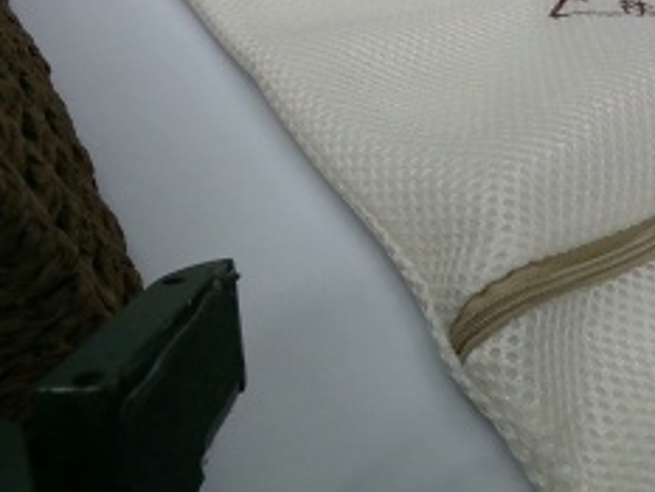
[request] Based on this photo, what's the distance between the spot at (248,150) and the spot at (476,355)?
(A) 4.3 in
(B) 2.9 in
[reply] A
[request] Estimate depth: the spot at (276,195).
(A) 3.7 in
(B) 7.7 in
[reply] B
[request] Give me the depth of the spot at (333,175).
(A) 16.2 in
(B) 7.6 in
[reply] B
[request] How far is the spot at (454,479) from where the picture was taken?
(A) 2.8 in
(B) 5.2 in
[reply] B
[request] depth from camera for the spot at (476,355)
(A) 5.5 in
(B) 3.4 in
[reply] A
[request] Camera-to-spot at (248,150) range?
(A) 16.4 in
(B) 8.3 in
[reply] B
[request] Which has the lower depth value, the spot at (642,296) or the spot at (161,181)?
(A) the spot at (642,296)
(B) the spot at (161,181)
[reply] A
